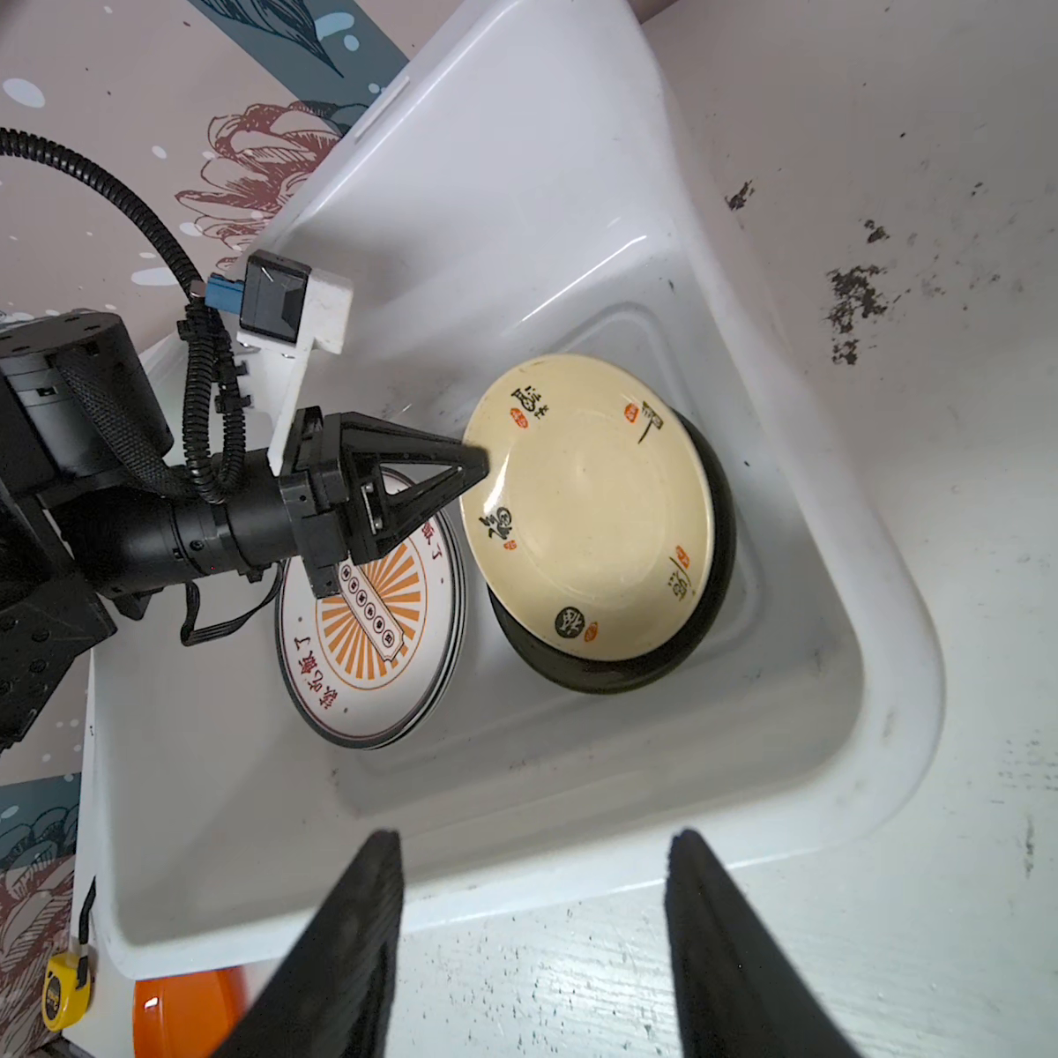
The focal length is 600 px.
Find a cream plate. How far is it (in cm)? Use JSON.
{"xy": [585, 512], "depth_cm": 32.6}
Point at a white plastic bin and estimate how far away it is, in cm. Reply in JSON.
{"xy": [515, 211], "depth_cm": 32.1}
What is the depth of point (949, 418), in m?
0.262
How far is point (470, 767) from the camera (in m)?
0.373
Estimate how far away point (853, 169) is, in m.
0.297
